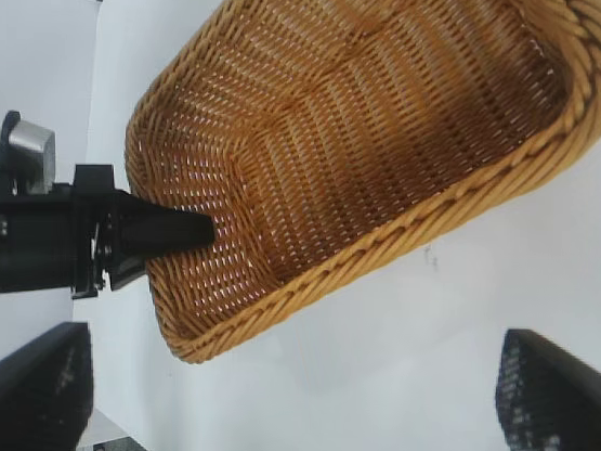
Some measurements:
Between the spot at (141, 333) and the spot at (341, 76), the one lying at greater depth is the spot at (141, 333).
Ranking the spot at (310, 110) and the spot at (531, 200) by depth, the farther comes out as the spot at (310, 110).
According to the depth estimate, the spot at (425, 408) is 13.7 inches from the camera.
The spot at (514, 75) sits 12.4 inches from the camera.
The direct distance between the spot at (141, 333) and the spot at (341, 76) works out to 15.0 inches.
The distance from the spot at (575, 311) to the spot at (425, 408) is 4.4 inches.
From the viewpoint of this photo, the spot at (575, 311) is 11.3 inches away.
